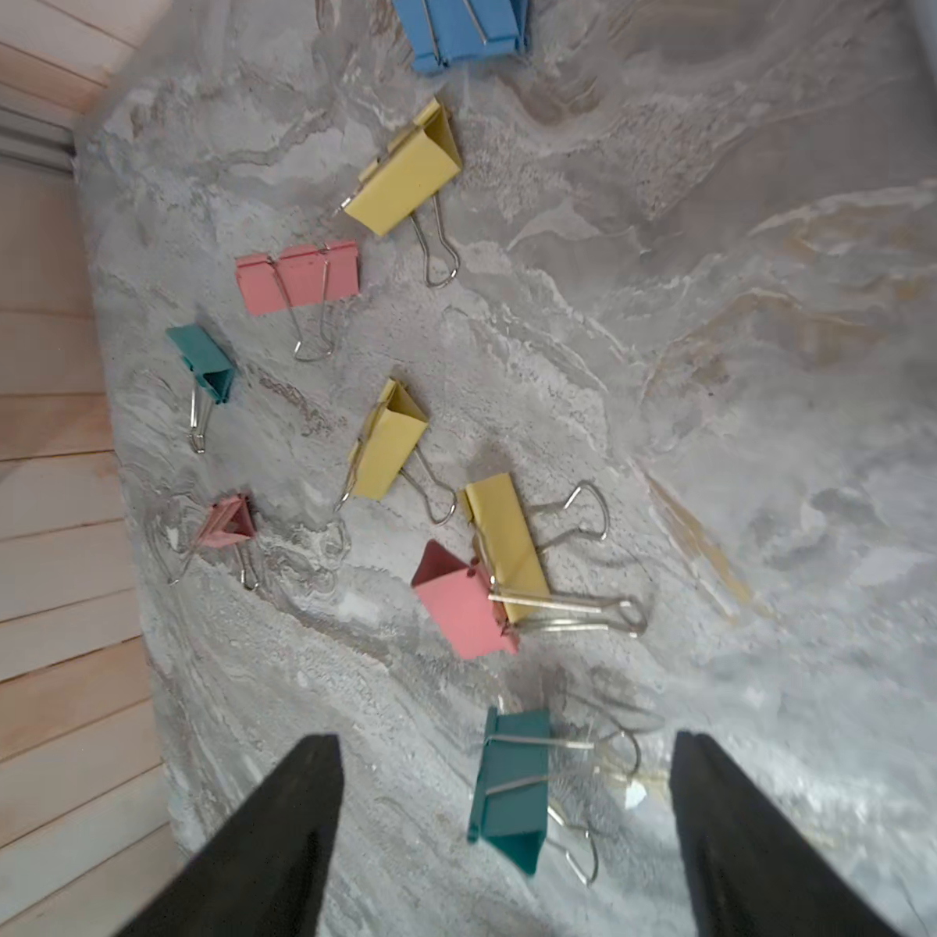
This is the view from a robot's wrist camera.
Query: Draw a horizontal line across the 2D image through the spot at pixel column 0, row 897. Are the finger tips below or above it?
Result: In the 2D image, the finger tips are above the spot at pixel column 0, row 897.
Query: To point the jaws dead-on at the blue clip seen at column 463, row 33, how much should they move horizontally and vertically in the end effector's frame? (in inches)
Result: The gripper should go 0.7 inches left and 5.2 inches up.
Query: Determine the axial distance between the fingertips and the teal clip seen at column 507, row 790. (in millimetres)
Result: About 49 millimetres.
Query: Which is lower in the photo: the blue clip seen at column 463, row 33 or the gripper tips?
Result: The gripper tips are lower in the photo.
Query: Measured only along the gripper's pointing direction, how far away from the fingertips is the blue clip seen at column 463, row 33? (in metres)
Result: Around 0.164 metres forward.
